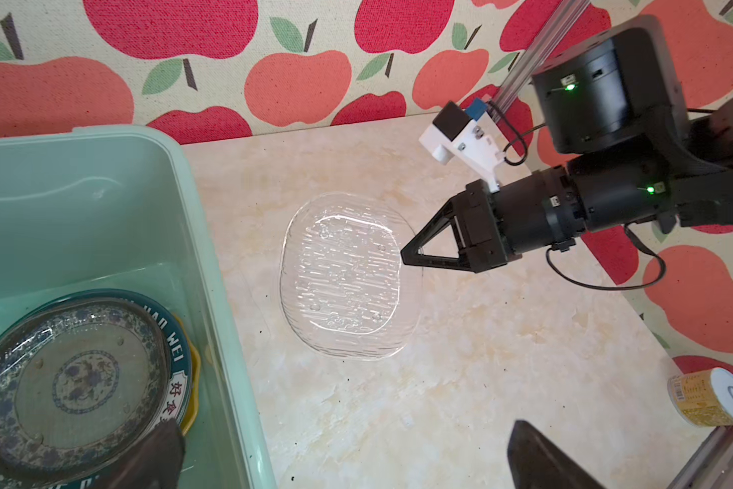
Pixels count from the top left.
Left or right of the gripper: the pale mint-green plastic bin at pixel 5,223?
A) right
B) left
B

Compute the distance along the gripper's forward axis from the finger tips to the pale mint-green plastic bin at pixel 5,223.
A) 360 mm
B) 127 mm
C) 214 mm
C

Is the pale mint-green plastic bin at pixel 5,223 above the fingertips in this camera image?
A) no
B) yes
B

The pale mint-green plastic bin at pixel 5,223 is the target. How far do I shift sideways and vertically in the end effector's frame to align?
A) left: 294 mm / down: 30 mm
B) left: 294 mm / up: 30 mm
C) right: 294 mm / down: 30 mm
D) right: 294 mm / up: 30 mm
A

